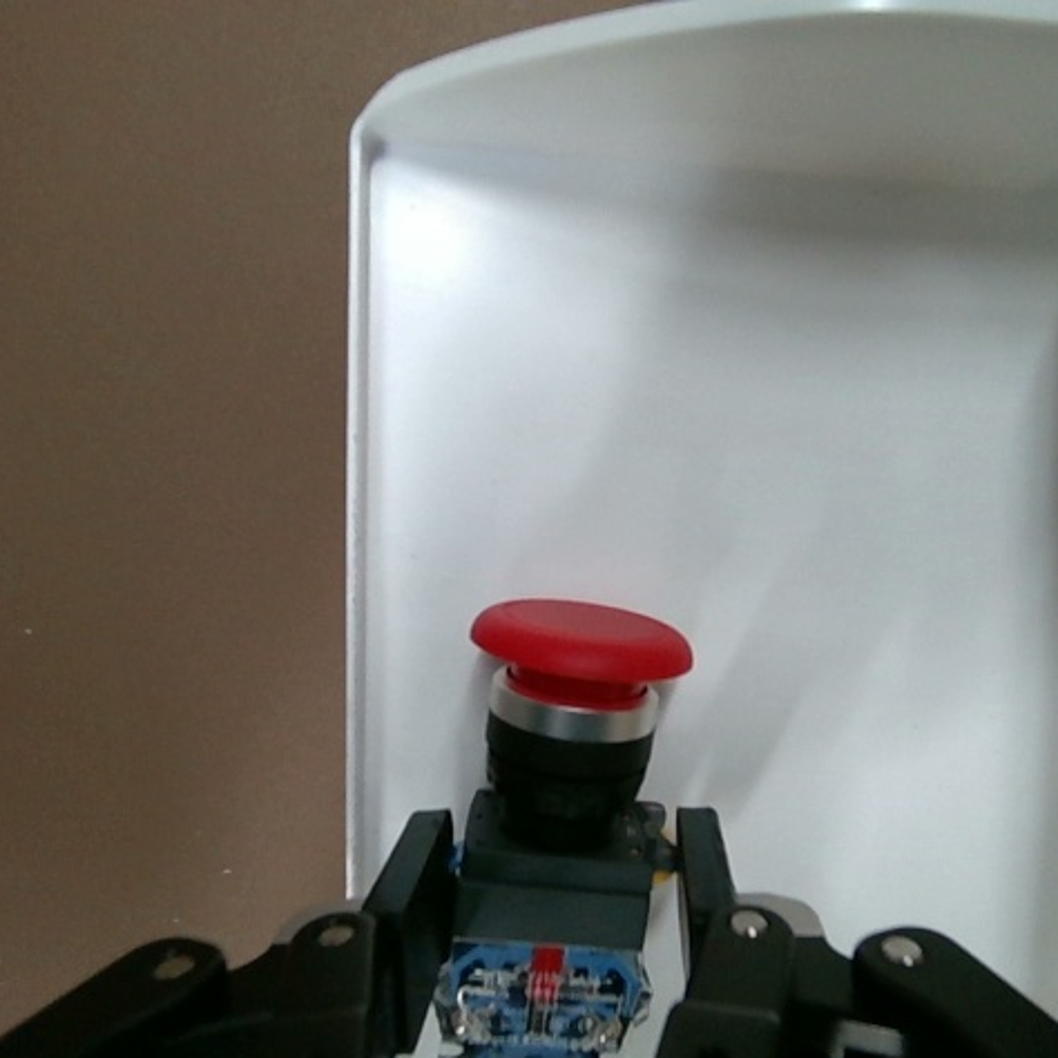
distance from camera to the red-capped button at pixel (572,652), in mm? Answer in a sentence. The depth of the red-capped button at pixel (572,652) is 133 mm.
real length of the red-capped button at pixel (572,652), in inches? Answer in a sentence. The overall length of the red-capped button at pixel (572,652) works out to 1.4 in.
